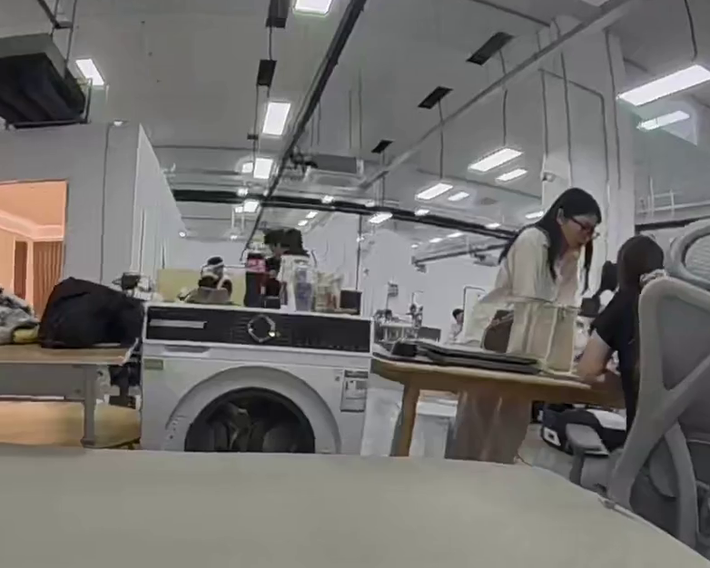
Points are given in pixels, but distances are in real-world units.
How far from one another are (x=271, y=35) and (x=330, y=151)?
2.206 m

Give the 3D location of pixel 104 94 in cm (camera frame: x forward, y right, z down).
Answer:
(691.4, -341.7, -302.8)

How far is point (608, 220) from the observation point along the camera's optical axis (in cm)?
622.3

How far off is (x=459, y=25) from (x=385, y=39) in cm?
106.7

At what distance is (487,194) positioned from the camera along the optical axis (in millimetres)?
8258

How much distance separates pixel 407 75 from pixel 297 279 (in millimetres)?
7447

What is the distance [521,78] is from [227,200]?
4625 millimetres

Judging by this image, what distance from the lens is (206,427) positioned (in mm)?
1230

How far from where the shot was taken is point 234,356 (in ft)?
4.040

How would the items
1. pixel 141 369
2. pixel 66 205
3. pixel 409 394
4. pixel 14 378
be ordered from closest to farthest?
pixel 14 378 < pixel 141 369 < pixel 409 394 < pixel 66 205

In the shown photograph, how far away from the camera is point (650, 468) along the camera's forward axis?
3.312ft

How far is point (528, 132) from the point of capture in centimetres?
712.9

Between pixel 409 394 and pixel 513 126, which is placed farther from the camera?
pixel 513 126

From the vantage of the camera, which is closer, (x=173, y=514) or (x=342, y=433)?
(x=173, y=514)

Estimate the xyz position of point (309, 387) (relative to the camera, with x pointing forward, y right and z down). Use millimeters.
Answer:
(1281, -113, 259)

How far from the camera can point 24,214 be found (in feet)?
18.088

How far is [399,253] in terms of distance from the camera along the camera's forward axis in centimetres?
813.1

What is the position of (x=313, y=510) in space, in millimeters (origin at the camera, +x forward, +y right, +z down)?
(669, -49, 311)

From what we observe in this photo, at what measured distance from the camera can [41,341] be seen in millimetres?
1053

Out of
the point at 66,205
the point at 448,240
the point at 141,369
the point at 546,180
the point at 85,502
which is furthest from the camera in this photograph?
the point at 448,240

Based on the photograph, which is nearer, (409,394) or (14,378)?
(14,378)

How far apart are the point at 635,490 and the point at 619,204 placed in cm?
609.5

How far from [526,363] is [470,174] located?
23.654 ft
